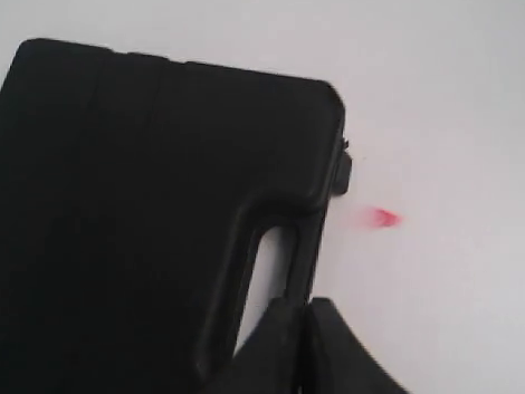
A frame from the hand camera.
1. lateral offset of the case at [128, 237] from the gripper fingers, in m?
left by 0.091
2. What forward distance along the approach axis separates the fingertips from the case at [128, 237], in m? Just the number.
0.184
